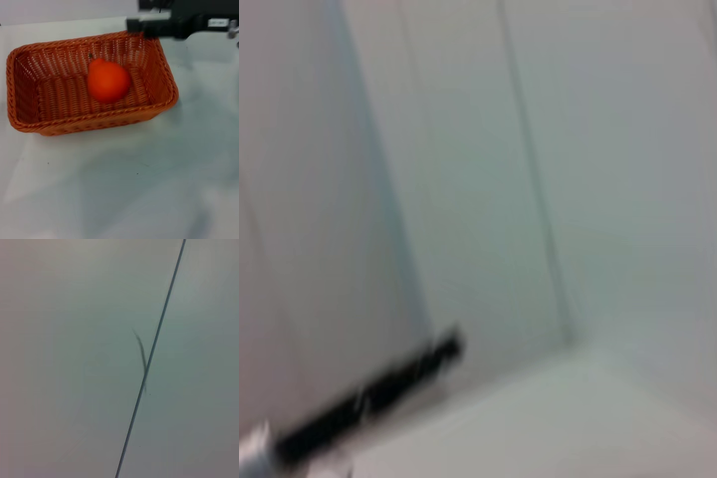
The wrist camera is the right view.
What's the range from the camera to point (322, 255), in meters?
Depth: 1.056 m.
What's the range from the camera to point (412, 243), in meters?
Depth: 1.099 m.
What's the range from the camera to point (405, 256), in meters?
Depth: 1.107 m.
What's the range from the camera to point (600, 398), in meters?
Depth: 0.758 m.
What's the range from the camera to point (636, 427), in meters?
Depth: 0.672 m.
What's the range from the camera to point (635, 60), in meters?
Depth: 0.568 m.
